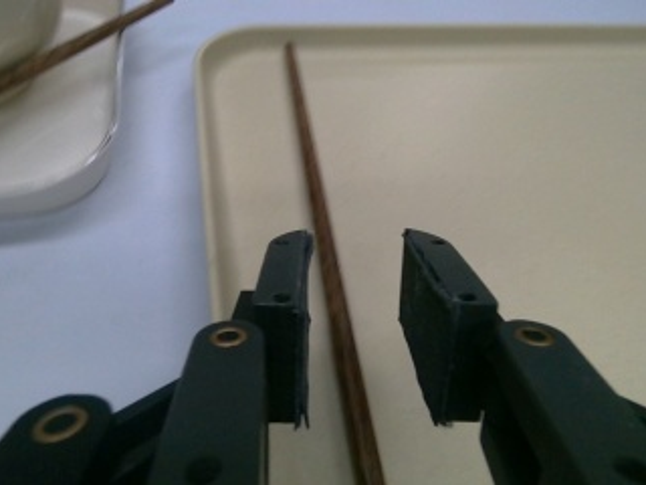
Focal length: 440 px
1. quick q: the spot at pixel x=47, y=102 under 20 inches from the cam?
Yes.
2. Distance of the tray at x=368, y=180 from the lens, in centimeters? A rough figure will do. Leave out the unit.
17
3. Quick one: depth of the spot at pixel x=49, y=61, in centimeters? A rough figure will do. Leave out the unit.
16
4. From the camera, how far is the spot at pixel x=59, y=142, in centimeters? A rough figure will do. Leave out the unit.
16
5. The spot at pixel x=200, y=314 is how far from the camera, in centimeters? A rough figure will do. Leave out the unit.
13
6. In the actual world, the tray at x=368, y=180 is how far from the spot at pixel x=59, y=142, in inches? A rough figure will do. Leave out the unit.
5
